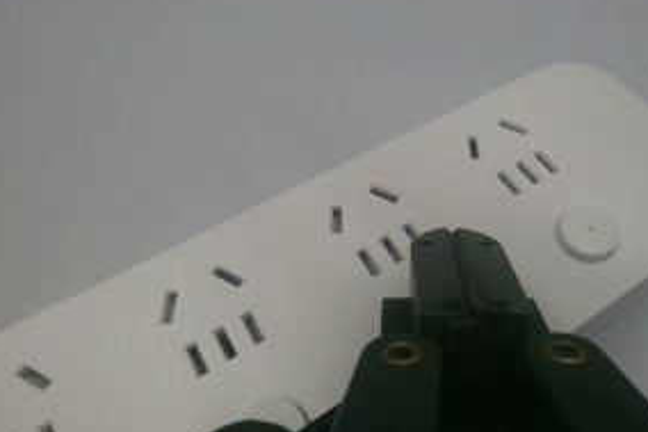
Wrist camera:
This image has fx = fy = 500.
Coming at the round button at pixel <587, 225> from the same side as the power strip: is that the left or right in the camera image? left
If I crop a thin strip at a time from the right side, which of the round button at pixel <587, 225> or the power strip stays in the picture longer? the power strip
